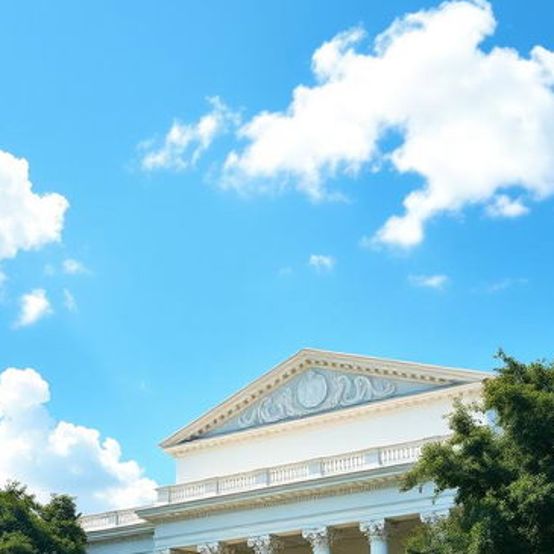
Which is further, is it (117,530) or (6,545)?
(117,530)

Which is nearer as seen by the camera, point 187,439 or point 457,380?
point 457,380

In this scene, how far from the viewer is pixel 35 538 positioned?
46116mm

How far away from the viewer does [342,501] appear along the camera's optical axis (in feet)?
151

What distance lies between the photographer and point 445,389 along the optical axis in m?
48.5

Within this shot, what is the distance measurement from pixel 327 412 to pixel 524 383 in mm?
21574

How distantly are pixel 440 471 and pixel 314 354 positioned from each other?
22438 millimetres

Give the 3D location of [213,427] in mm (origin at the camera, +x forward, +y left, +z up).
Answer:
(57039, 3703, -8746)

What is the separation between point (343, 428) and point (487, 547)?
2386cm

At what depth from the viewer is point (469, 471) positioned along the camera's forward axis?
99.3 feet

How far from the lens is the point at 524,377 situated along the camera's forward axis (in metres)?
31.8

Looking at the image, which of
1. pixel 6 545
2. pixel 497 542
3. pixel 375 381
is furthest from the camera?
pixel 375 381

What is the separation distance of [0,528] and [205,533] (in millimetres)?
10467

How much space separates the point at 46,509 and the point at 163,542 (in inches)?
252

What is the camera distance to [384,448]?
45922 mm

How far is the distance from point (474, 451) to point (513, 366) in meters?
3.34

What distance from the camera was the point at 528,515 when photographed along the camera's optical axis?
2767 cm

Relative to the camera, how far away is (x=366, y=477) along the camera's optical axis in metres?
44.9

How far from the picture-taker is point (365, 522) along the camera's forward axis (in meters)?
45.0

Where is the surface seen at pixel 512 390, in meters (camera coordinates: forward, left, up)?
(28.84, -6.91, -3.35)

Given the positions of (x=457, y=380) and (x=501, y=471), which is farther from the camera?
(x=457, y=380)

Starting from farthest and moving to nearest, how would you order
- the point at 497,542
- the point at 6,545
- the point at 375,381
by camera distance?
the point at 375,381, the point at 6,545, the point at 497,542

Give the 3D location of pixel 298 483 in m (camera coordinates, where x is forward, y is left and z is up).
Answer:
(46.85, -1.02, -9.91)
